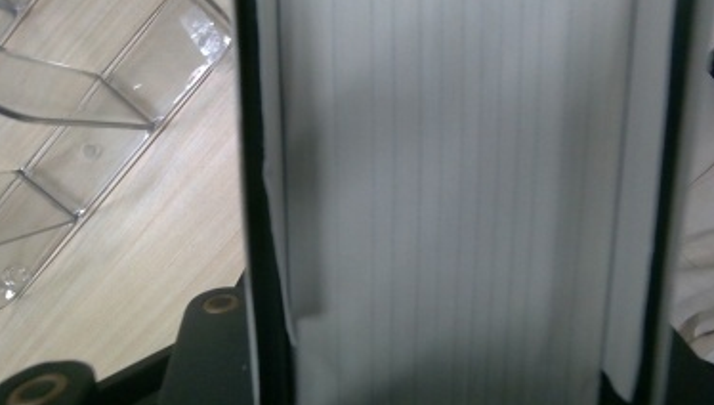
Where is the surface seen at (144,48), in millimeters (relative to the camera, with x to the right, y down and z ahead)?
(-131, -95, 255)

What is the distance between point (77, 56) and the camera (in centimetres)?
25.3

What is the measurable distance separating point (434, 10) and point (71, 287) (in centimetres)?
31.5

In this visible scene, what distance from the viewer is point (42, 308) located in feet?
0.916

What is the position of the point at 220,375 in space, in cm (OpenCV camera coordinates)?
(-2.1, 2.6, 6.2)

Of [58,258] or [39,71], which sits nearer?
[39,71]

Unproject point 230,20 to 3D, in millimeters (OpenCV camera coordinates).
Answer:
(-78, -112, 254)

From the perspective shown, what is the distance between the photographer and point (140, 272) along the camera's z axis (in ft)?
0.918

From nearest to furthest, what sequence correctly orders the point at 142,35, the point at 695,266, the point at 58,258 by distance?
the point at 142,35
the point at 58,258
the point at 695,266

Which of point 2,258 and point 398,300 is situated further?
point 2,258

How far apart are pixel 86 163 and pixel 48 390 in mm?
248

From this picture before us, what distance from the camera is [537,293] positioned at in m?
0.057

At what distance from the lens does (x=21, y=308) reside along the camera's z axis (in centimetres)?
27.8

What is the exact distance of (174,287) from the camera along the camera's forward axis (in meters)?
0.283

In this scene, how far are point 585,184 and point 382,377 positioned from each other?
3.9 cm

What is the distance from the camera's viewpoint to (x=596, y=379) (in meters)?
0.059

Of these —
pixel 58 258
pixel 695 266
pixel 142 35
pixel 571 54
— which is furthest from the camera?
pixel 695 266

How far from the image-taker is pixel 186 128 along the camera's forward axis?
0.870 feet

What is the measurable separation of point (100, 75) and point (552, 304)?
28.8 centimetres

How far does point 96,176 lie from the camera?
0.875 feet

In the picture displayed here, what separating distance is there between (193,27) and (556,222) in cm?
26.0

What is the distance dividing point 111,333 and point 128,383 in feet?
0.866

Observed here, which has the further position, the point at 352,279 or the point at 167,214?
the point at 167,214
